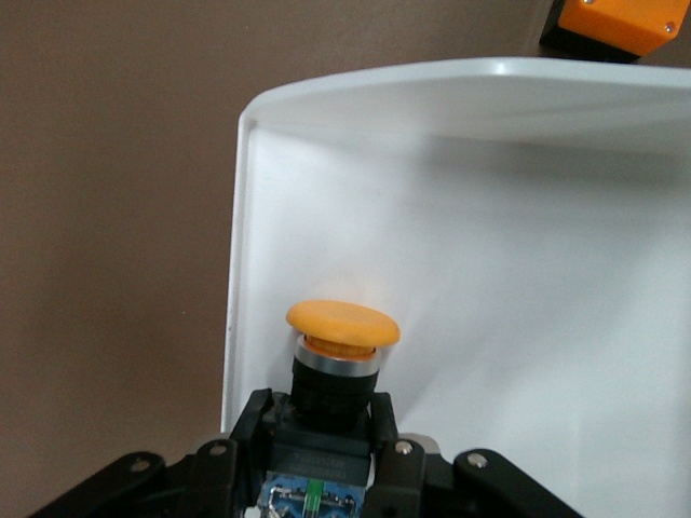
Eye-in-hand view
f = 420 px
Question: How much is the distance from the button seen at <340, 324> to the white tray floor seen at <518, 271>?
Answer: 7.8 cm

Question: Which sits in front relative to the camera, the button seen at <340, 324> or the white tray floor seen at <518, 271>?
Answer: The button

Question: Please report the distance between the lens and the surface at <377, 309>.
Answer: 16.1 cm

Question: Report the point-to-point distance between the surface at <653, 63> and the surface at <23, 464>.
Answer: 67.9 cm

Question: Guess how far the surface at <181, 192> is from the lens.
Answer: 37.3 cm

